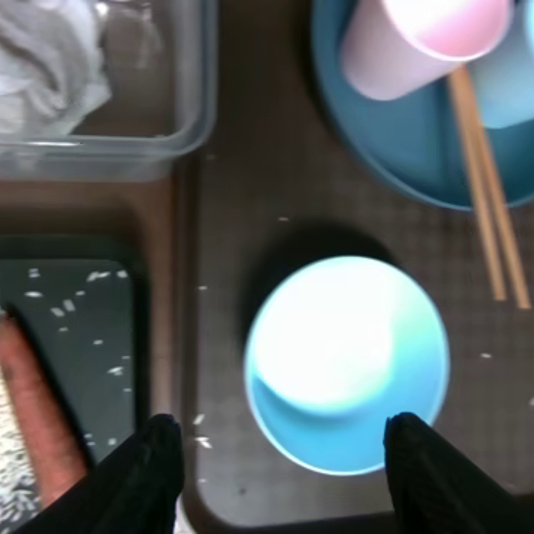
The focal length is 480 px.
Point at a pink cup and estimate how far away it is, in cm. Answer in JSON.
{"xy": [413, 37], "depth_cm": 24.1}
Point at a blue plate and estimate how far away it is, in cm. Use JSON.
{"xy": [399, 132], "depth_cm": 33.1}
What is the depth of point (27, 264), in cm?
26.8
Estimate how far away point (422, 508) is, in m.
0.067
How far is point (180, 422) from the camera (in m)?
0.283
